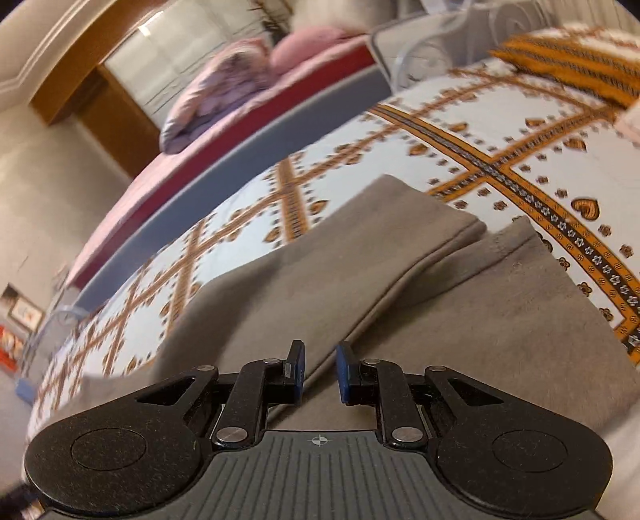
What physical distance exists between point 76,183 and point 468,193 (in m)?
4.337

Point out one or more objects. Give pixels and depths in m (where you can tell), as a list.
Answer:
- orange striped pillow (568,64)
- wooden door (100,100): 2.785 m
- pants (460,320): 0.152 m
- patterned bed (400,152): 0.334 m
- crumpled purple-pink blanket (216,92): 1.001 m

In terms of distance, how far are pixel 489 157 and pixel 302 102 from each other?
2.975 ft

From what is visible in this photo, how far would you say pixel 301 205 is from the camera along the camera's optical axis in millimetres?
370

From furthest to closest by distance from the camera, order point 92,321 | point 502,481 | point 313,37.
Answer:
point 313,37 > point 92,321 > point 502,481

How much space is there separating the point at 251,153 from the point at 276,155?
0.091m

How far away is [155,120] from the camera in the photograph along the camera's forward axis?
3.074 m

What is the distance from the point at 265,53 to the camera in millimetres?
1183

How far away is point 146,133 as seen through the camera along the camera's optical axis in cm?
328.8

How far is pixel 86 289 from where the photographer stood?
118.9 centimetres

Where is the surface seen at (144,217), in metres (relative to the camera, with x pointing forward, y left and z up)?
(1.109, 0.756, 0.256)

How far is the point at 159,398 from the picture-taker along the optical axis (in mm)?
71

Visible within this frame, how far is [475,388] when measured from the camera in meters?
0.073

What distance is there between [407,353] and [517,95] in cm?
39.4

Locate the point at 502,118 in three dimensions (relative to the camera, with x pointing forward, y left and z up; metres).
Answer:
(0.275, -0.221, 0.193)

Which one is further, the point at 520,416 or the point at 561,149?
the point at 561,149

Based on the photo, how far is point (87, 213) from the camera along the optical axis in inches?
111.75

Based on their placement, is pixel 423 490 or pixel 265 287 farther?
pixel 265 287
